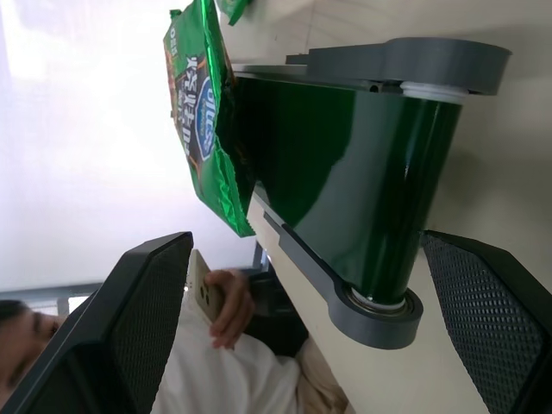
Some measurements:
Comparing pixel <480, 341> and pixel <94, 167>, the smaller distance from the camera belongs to pixel <480, 341>.
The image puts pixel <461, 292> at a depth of 8.0 centimeters.
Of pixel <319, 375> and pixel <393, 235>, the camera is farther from pixel <319, 375>.
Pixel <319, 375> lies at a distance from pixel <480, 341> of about 65.5 centimeters.
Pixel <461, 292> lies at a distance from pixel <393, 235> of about 3.4 centimeters.
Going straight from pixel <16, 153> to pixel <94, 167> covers 17.3 centimeters.
